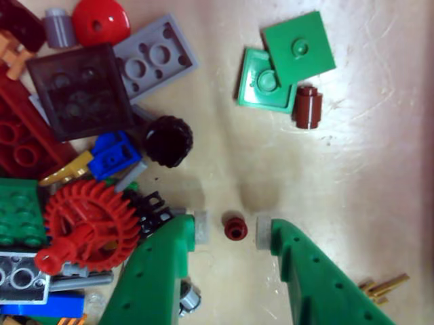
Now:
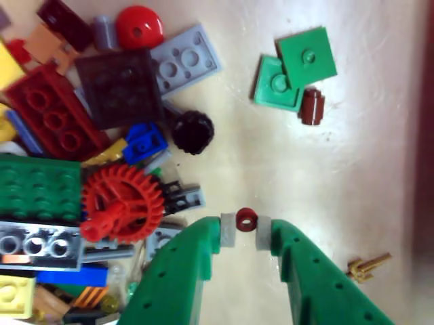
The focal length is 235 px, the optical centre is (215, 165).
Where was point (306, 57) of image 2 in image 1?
[297, 48]
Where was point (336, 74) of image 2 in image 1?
[334, 67]
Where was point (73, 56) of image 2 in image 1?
[25, 57]
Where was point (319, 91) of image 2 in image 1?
[315, 88]
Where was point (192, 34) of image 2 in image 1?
[161, 26]
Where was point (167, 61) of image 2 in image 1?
[134, 58]
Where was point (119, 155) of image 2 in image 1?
[83, 170]
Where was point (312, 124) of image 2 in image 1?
[309, 127]
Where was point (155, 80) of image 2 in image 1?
[121, 82]
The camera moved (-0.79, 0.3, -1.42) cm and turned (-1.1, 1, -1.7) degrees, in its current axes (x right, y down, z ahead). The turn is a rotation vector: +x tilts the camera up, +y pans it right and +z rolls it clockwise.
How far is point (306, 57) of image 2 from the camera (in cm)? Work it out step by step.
In image 1: (297, 48)
Lens distortion: small
Without the rotation = (297, 48) rotated by (1.1, -1, 1.7) degrees = (297, 45)
Shift in y = 45 - 57 = -12 px
Pixels from centre = 45 - 165 = -120 px
Depth = (focal length * move down - pixels from centre * move ahead) / shift = (235 * 0.3 - (-120) * (-1.42)) / (-12) = (70.5 - 170.4) / (-12) = -99.9 / (-12) = 8.3 cm
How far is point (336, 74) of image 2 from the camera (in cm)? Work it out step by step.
In image 1: (334, 67)
Lens distortion: small
Without the rotation = (334, 67) rotated by (1.1, -1, 1.7) degrees = (333, 66)
Shift in y = 66 - 74 = -8 px, too small to triangulate
Depth ≈ 8.9 cm
